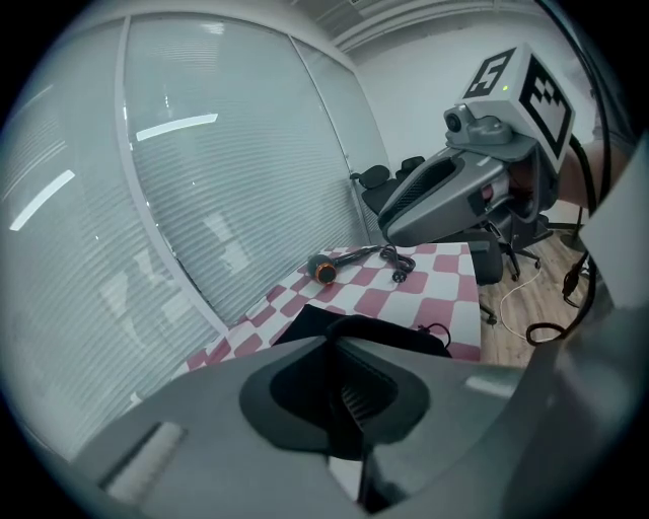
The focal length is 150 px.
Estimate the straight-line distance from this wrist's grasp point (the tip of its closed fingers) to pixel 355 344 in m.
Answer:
0.020

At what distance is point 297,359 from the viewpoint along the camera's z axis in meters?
0.072

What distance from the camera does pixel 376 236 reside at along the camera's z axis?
1262 millimetres

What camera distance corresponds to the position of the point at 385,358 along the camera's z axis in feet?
0.224

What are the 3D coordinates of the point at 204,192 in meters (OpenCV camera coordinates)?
(-0.385, -0.215, 0.381)

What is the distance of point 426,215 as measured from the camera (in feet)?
0.279

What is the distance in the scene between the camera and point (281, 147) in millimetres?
568

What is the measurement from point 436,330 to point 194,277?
61.2cm

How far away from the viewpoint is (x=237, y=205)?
46.8 centimetres

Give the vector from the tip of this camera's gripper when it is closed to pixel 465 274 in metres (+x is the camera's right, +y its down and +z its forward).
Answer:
(0.311, -0.021, 0.168)

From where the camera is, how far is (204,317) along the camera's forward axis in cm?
38.3

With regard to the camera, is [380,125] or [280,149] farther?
[380,125]

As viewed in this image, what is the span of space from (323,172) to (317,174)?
0.181ft

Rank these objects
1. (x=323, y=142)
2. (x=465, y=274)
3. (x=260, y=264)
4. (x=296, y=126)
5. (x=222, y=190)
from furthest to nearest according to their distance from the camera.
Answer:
(x=323, y=142) > (x=296, y=126) > (x=260, y=264) > (x=222, y=190) > (x=465, y=274)

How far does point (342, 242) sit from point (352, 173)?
0.448 m

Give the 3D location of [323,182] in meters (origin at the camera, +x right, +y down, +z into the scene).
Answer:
(-0.015, -0.420, 0.775)

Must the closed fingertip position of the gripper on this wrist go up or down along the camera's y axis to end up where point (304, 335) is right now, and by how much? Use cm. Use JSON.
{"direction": "down", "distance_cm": 11.1}

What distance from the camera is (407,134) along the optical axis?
130.9 centimetres

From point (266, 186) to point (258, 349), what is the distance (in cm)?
55.9

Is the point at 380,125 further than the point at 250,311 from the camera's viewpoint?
Yes

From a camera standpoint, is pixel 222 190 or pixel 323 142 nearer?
pixel 222 190

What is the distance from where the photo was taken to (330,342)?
0.102m

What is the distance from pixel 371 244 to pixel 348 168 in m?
0.607

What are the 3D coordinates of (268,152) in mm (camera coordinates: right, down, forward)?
(-240, -443, 528)

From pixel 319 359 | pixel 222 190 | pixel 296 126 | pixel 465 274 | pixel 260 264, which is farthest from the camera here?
pixel 296 126

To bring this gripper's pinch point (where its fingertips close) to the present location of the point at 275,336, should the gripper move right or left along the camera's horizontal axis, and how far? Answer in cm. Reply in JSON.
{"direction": "left", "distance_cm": 13.8}

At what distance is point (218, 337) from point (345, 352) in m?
0.502
